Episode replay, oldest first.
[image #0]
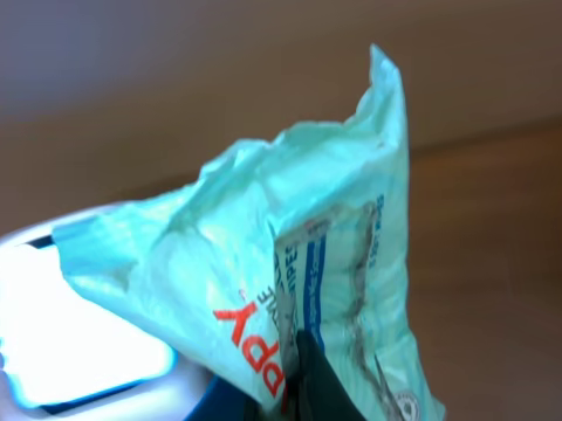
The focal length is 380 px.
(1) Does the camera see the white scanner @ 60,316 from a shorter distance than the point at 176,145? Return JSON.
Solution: {"estimate": true}
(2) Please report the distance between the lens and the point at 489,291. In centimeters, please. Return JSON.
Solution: {"estimate_cm": 24.8}
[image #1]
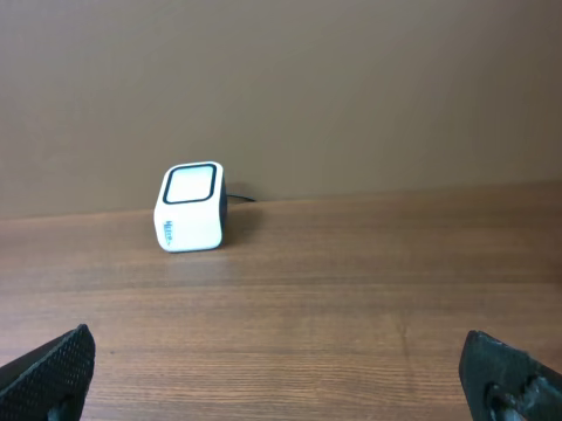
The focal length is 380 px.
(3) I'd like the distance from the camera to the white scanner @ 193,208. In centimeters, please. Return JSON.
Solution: {"estimate_cm": 49.9}
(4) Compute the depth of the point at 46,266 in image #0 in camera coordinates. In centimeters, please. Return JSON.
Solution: {"estimate_cm": 18.6}
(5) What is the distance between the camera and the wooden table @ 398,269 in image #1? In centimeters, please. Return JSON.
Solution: {"estimate_cm": 43.2}
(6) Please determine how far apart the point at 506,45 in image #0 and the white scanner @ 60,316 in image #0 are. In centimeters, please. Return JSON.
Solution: {"estimate_cm": 33.0}
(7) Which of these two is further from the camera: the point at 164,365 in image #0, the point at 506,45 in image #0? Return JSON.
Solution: {"estimate": "point at 506,45 in image #0"}
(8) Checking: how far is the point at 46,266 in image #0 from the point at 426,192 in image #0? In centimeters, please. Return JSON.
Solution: {"estimate_cm": 24.9}
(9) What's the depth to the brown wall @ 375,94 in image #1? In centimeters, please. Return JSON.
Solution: {"estimate_cm": 55.9}
